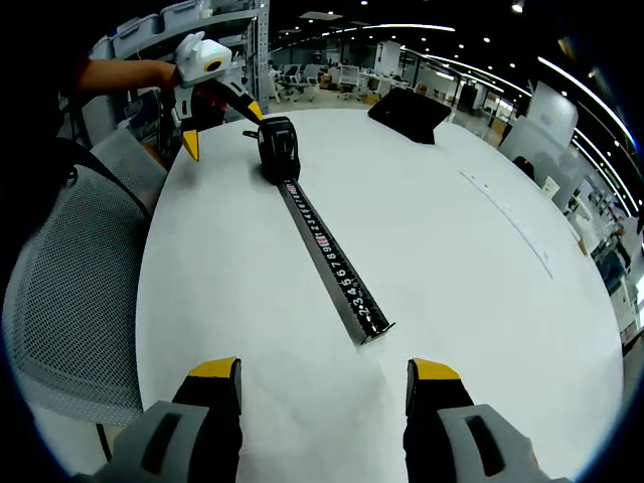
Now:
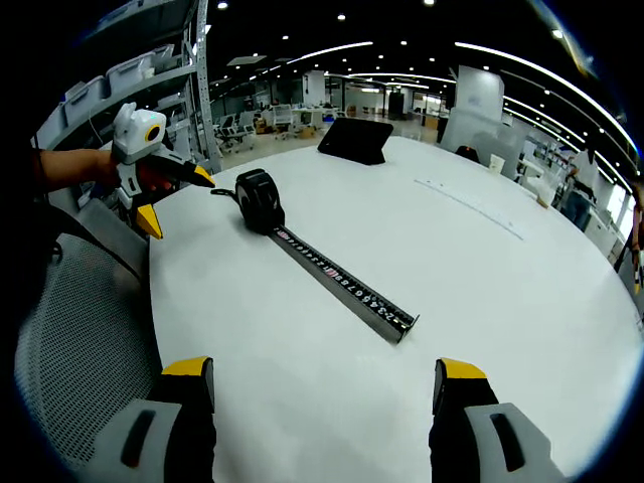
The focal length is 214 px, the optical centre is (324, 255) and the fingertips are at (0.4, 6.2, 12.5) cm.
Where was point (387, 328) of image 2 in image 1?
[355, 324]
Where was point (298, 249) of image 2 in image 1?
[299, 206]
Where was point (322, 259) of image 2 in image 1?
[319, 223]
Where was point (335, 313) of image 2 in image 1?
[312, 288]
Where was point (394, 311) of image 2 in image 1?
[371, 307]
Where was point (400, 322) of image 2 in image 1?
[372, 323]
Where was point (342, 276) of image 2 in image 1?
[332, 248]
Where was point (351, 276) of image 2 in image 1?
[341, 250]
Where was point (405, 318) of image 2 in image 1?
[380, 320]
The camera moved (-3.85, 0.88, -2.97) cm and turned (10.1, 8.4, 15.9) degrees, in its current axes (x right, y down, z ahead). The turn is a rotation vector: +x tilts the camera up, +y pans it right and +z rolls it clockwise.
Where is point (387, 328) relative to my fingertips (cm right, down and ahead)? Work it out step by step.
Same point in image 1: (355, 324)
Lens distortion: too large to triangulate
Depth ≈ 18.3 cm
Right of the camera ≈ 5.9 cm
Down from the camera ≈ 6.7 cm
From the fingertips = (right, down, depth) - fingertips = (5.9, 6.7, 18.3) - (0.4, 6.2, 12.5) = (5.5, 0.5, 5.8) cm
If I closed now, would that point be between the fingertips? no
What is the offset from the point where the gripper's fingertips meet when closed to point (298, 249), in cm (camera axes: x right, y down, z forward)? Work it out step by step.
Same point in image 1: (299, 206)
Lens distortion: small
Without the rotation = (299, 206) rotated by (-10.1, -8.4, -15.9) degrees = (260, 256)
Parallax in x = 260 - 298 = -38 px
Pixels from centre = 260 - 324 = -64 px
Depth = (focal length · move right - pixels from centre · move ahead) / parallax = (214 · (-3.85) - (-64) · (-2.97)) / (-38) = (-823.9 - 190.08) / (-38) = -1013.98 / (-38) = 26.7 cm
Right of the camera = (x - centre x) · depth / focal length = (298 - 324) · 26.7 / 214 = -3.2 cm
Down from the camera = (y - centre y) · depth / focal length = (249 - 255) · 26.7 / 214 = -0.7 cm
From the fingertips = (right, down, depth) - fingertips = (-3.2, -0.7, 26.7) - (0.4, 6.2, 12.5) = (-3.6, -6.9, 14.2) cm
If I closed now, would that point be between the fingertips? no
